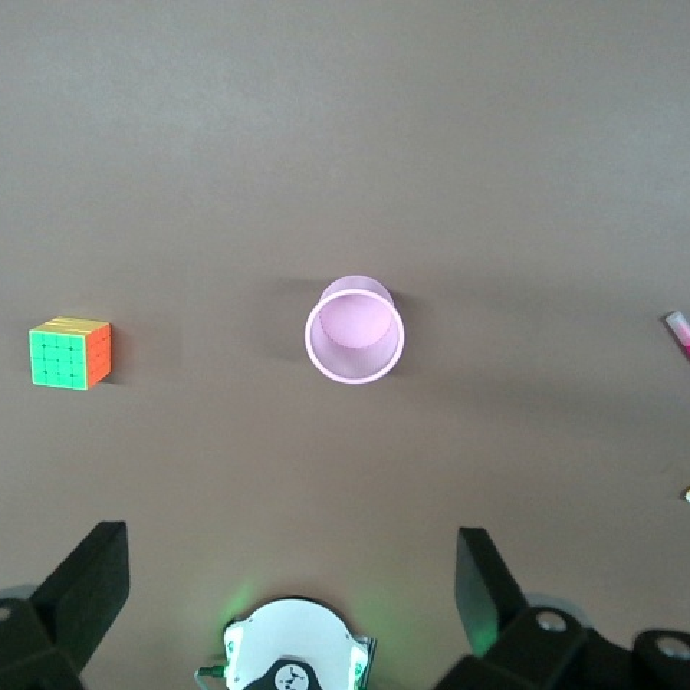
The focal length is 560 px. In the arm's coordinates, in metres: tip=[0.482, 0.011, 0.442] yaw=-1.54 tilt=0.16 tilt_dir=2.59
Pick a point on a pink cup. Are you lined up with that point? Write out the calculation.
Pink cup: pixel (352, 331)
Where the gripper would land: (354, 318)
Offset right in the image ≈ -0.001 m
Offset up in the image ≈ -0.014 m
Image right, in the arm's axes = (cos(yaw), sin(yaw)) = (cos(-1.54), sin(-1.54)) = (0.031, -1.000)
Image up, in the arm's axes = (-sin(yaw), cos(yaw)) = (1.000, 0.031)
Move = offset right × image right + offset up × image up = -0.001 × (0.031, -1.000) + (-0.014) × (1.000, 0.031) = (-0.014, 0.001) m
Goal = tip + move = (0.482, 0.011) + (-0.014, 0.001) = (0.468, 0.012) m
Distance to move = √((-0.014)² + 0.001²) = 0.014 m
Lined up (within 0.02 m)? 0.014 < 0.02, so yes
